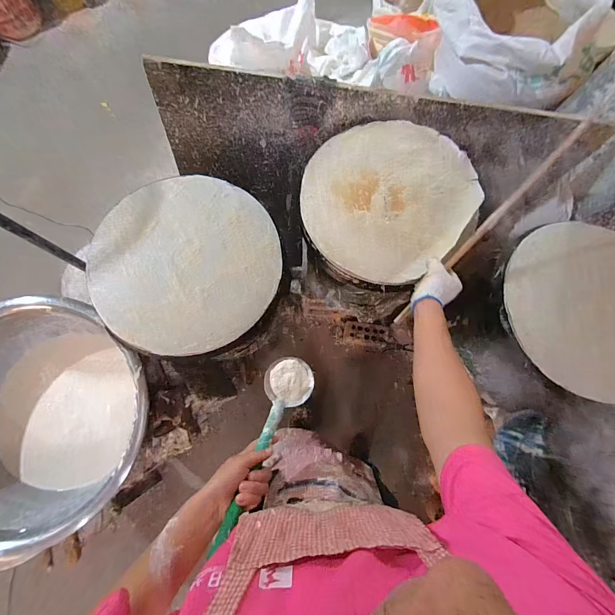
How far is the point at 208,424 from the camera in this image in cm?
120.6

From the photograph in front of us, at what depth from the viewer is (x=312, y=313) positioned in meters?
1.326

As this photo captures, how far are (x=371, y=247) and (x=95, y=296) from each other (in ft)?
1.683

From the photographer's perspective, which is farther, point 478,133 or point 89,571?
point 89,571

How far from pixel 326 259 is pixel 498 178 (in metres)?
0.594

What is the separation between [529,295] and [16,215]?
53.09 inches

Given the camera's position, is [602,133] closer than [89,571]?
Yes

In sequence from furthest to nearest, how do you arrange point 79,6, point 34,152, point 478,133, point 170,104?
point 79,6
point 34,152
point 478,133
point 170,104

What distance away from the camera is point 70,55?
1355 millimetres

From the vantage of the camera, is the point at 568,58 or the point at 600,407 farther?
the point at 568,58

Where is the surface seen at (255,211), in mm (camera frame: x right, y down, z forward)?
(-104, -193, 610)

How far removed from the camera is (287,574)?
0.848 ft

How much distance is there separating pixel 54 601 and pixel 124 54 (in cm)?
231.0

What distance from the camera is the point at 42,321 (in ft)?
2.272

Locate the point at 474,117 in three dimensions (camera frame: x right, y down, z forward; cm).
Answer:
(38.9, -44.3, 71.0)

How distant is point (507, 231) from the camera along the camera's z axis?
99.1 cm

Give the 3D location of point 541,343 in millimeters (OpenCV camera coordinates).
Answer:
(463, 72, 603)

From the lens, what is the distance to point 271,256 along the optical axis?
59.8 cm

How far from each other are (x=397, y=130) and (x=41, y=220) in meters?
1.077

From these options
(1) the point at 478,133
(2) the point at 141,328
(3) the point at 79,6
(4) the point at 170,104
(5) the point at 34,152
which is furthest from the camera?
(3) the point at 79,6

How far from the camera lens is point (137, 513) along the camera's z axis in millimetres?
1120

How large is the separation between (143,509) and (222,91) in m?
1.367

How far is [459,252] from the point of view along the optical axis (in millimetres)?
579
